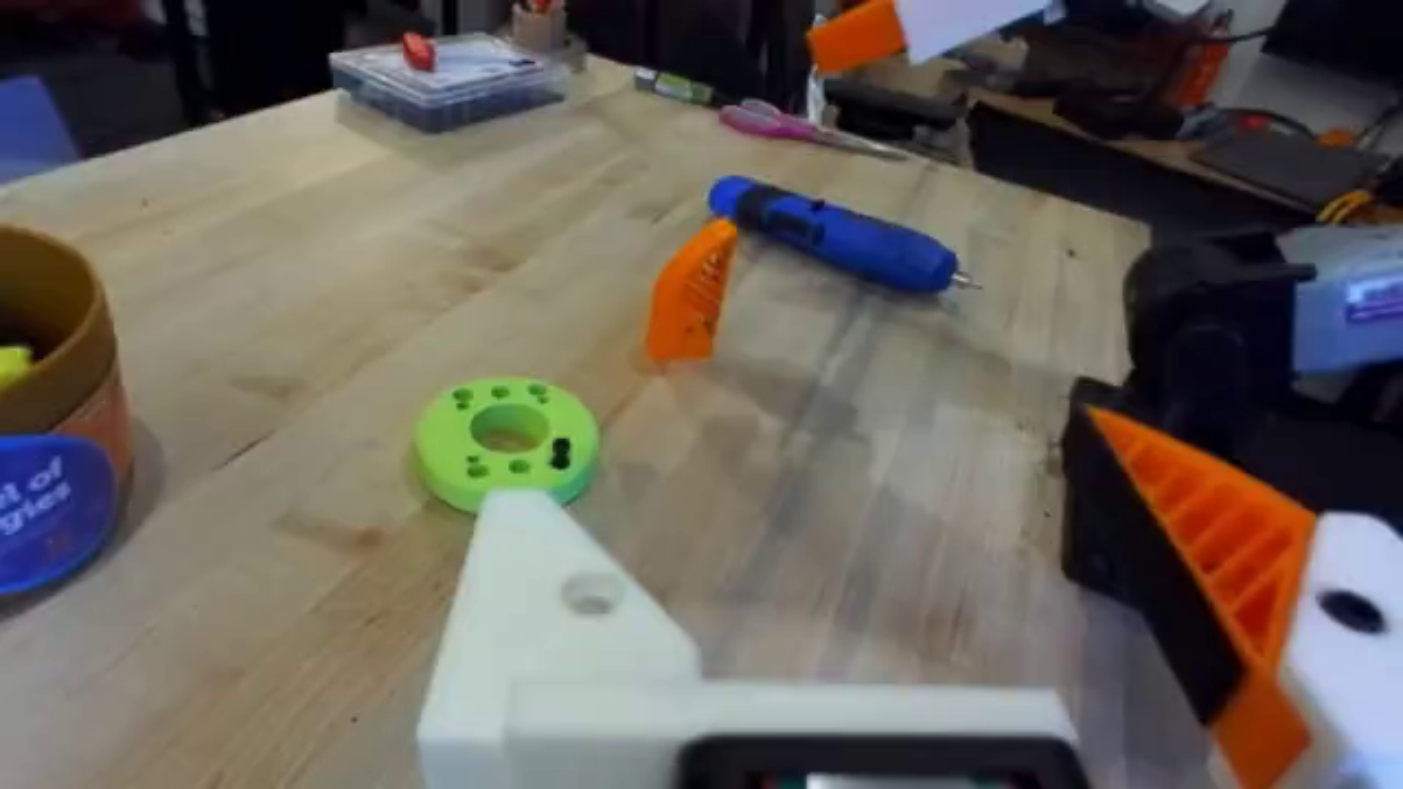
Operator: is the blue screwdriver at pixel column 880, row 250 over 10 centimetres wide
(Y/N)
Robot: N
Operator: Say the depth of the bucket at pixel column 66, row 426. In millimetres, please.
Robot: 277 millimetres
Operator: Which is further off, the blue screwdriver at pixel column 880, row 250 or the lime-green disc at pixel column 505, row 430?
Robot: the blue screwdriver
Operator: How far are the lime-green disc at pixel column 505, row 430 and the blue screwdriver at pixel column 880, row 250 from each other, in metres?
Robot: 0.328 metres
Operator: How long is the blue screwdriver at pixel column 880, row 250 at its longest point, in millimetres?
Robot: 226 millimetres
